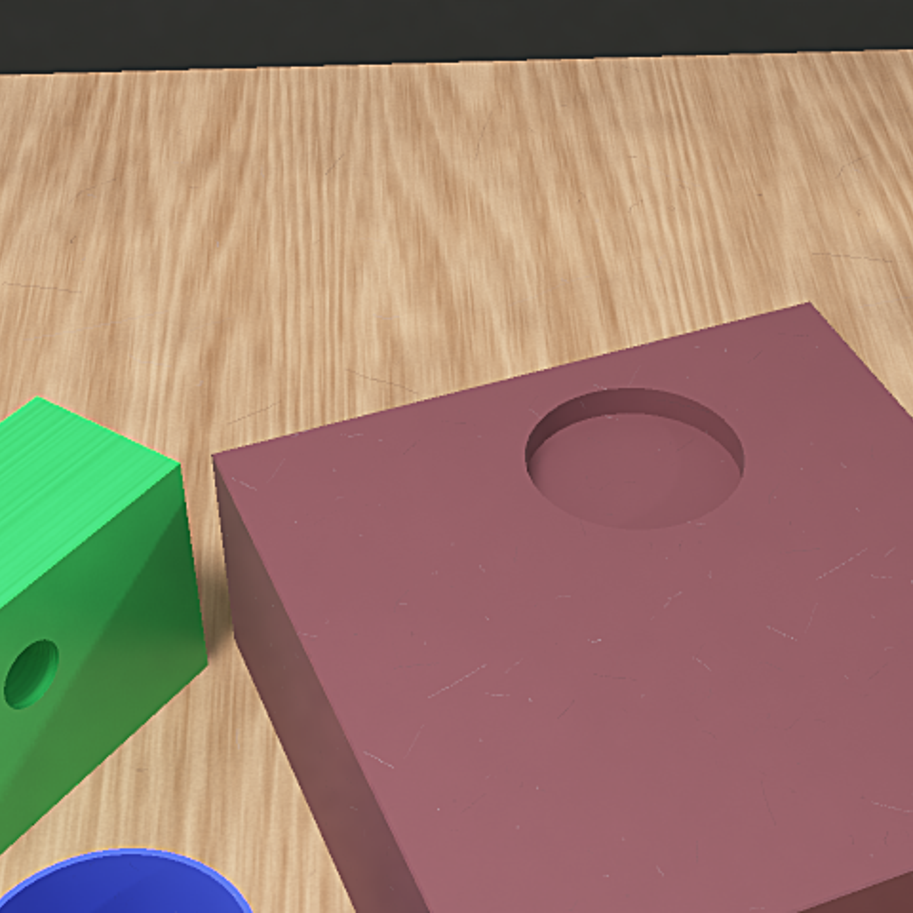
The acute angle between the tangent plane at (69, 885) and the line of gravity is 0 degrees.
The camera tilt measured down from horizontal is 40 degrees.
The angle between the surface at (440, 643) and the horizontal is 0 degrees.
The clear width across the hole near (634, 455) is 4.8 cm.
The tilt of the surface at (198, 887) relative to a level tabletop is 90 degrees.
